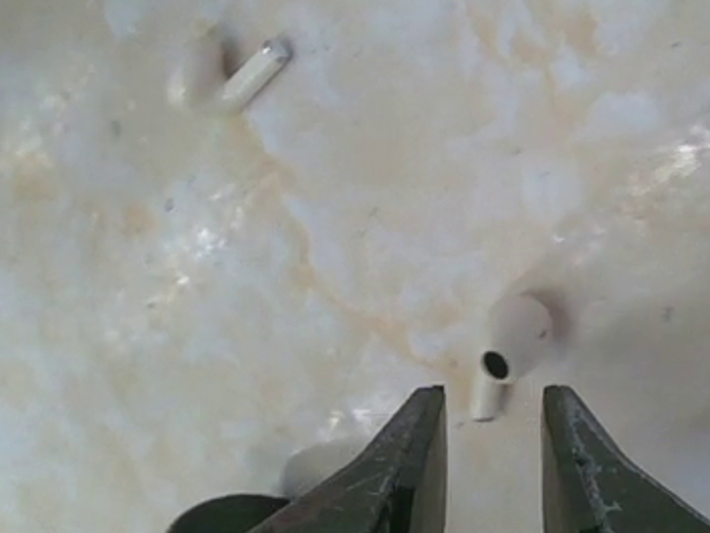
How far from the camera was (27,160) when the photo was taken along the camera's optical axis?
28.1 cm

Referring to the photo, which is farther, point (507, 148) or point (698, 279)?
point (507, 148)

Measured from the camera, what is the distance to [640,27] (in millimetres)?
153

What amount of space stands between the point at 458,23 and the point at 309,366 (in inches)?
3.63

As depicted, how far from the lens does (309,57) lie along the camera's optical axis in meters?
0.204

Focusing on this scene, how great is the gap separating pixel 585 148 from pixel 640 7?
0.091 ft

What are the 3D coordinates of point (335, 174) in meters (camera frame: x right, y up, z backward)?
(-0.003, 0.021, -0.205)

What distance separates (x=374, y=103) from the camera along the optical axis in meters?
0.195

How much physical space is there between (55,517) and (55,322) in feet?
0.232

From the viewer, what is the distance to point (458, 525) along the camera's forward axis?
0.200 meters

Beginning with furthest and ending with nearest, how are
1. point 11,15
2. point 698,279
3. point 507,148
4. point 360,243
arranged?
point 11,15 > point 360,243 > point 507,148 > point 698,279

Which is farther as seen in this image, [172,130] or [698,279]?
[172,130]

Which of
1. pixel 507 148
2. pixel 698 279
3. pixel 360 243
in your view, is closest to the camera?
pixel 698 279

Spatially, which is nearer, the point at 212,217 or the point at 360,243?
the point at 360,243

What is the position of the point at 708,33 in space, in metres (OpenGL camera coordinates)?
(0.062, 0.041, -0.145)

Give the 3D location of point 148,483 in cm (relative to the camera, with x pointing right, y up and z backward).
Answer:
(-6.0, -6.5, -27.3)

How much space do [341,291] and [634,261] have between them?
0.075 meters

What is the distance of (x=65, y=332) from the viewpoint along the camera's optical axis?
0.936 ft

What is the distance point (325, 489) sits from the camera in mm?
100

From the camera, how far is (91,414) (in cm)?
28.5

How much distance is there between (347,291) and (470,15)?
70mm

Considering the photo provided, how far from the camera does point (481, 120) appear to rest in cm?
17.8

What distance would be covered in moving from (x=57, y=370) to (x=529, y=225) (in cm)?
17.8
